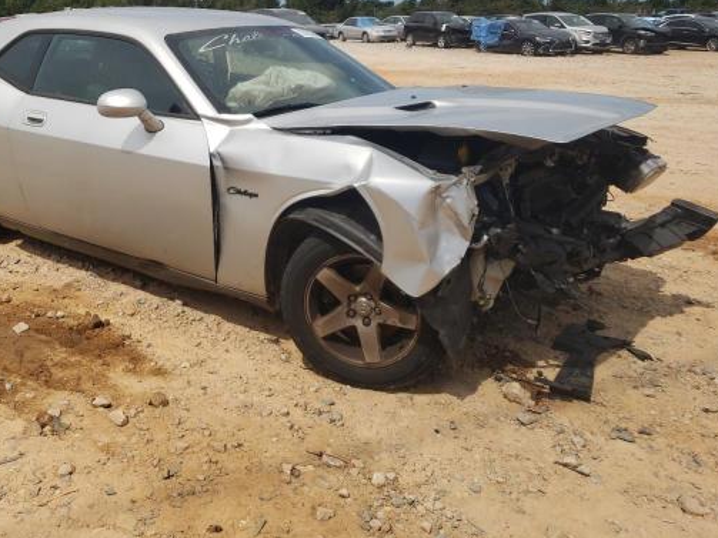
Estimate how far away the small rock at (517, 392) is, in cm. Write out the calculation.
Opposite edges: (500, 388), (533, 400)
Real size ≈ 15.3 cm
Size in the image = √((533 − 500)² + (400 − 388)²) = 35 px
Focal length ≈ 760 px
Depth = focal length × real size / size in the image = 760 × 15.3 / 35 = 332.2 cm
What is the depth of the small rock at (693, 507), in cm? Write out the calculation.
Opposite edges: (678, 497), (706, 515)
Real size ≈ 11.6 cm
Size in the image = √((706 − 678)² + (515 − 497)²) = 33 px
Depth = focal length × real size / size in the image = 760 × 11.6 / 33 = 267.2 cm
